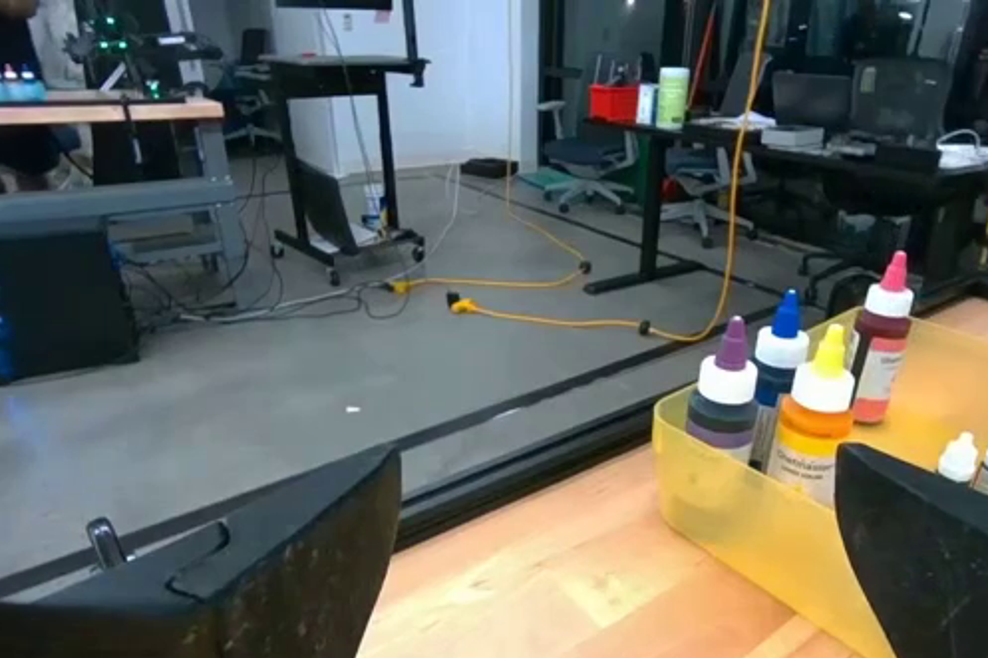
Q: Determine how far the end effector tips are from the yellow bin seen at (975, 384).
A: 0.43 m from the fingertips.
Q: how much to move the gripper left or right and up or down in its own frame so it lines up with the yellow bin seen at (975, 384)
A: It's 0.27 m right and 0.11 m down.
